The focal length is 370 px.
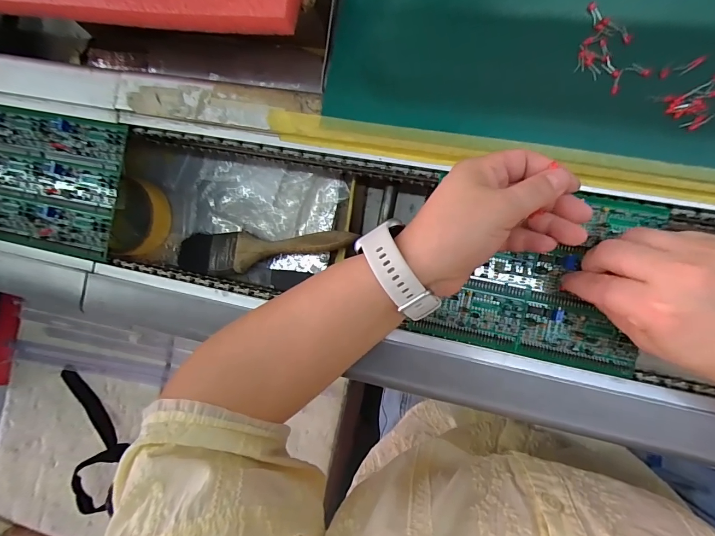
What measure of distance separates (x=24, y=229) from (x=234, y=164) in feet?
0.68

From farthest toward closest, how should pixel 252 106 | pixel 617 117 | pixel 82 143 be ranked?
pixel 82 143 > pixel 252 106 > pixel 617 117

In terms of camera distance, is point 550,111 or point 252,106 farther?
point 252,106

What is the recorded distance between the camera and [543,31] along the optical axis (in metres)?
0.28

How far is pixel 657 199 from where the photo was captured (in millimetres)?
268

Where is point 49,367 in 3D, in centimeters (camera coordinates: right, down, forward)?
(-48.2, 15.5, 58.0)

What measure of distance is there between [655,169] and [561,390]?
0.17 metres

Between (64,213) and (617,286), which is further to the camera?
(64,213)

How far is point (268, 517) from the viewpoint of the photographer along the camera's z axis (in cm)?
21.3

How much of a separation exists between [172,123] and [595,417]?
16.60 inches

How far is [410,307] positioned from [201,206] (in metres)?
0.30

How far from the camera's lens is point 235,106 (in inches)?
12.42

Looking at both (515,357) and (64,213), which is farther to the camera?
(64,213)

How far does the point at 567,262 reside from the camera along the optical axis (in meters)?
0.28

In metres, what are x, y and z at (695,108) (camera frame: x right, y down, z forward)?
(0.237, -0.112, 0.260)

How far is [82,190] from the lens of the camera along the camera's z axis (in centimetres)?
35.2

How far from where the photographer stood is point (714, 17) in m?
0.26

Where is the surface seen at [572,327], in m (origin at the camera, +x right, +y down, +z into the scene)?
(0.162, 0.045, 0.280)

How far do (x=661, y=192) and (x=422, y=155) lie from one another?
0.17 metres

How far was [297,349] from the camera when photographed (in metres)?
0.23

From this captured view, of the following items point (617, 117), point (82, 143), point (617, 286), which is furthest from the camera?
point (82, 143)

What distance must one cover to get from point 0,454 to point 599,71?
90.1cm

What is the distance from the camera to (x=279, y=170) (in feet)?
1.29
